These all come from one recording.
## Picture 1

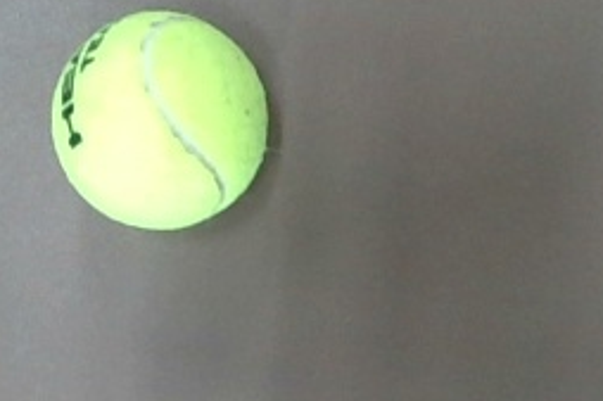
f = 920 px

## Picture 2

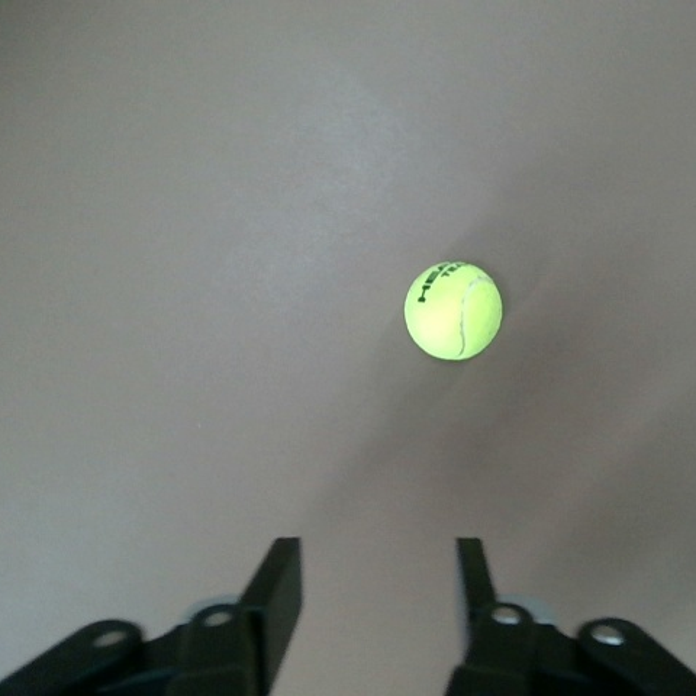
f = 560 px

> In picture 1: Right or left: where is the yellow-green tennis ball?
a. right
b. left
b
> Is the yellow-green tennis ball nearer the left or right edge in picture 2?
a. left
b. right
b
